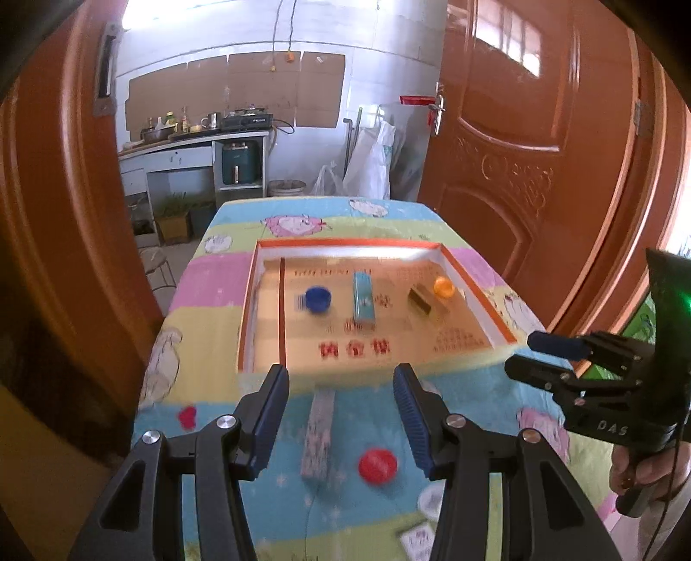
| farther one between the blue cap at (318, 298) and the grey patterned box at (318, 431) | blue cap |
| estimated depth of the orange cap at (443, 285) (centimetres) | 35.3 |
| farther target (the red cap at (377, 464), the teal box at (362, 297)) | teal box |
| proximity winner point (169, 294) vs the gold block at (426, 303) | gold block at (426, 303) |
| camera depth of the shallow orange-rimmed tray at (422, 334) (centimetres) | 29.8 |
